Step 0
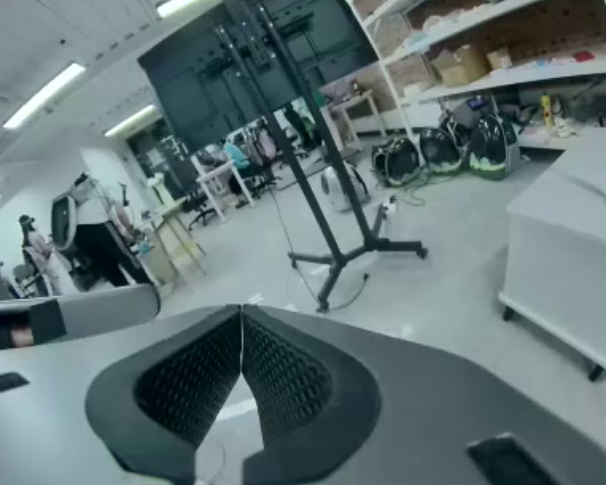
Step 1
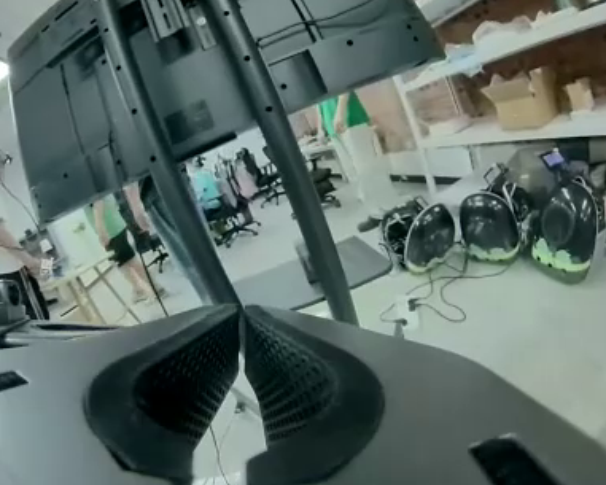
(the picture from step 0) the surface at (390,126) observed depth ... 3.4 m
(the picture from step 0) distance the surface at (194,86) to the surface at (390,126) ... 3.2 m
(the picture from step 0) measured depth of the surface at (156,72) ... 1.0 m
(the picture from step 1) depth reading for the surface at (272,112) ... 0.3 m
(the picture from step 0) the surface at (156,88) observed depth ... 1.0 m
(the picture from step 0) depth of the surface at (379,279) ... 1.3 m
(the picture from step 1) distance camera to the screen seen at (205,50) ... 0.3 m
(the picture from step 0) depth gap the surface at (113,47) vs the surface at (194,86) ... 0.7 m
